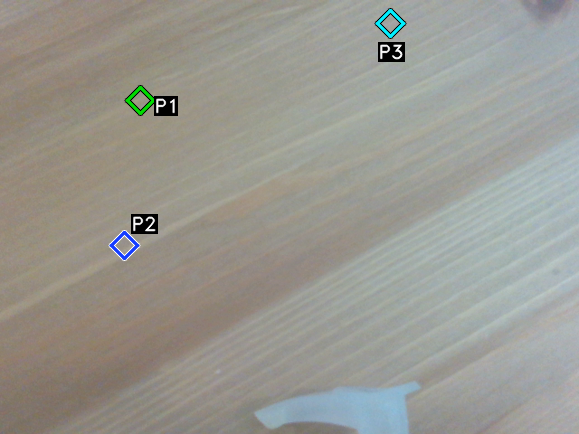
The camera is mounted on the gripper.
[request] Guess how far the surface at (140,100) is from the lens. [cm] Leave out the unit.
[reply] 17.8
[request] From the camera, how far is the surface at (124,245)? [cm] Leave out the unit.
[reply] 16.7
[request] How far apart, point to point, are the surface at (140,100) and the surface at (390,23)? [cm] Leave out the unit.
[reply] 8.8
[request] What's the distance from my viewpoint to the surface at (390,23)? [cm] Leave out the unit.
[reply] 18.9
